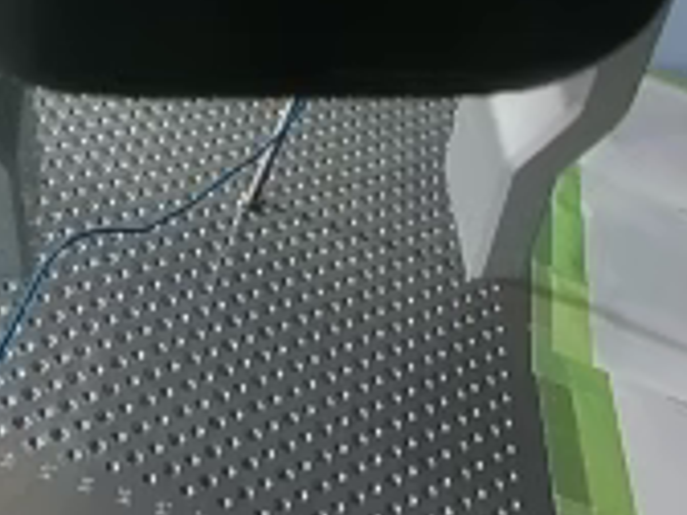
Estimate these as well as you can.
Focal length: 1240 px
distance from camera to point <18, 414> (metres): 0.62
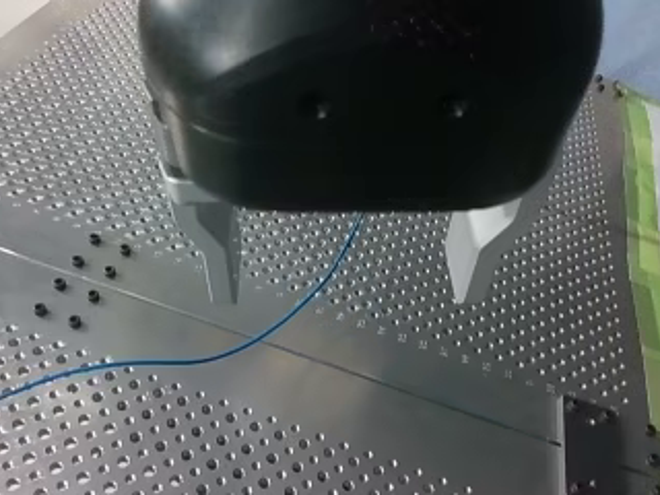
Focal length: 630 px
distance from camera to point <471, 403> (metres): 0.54
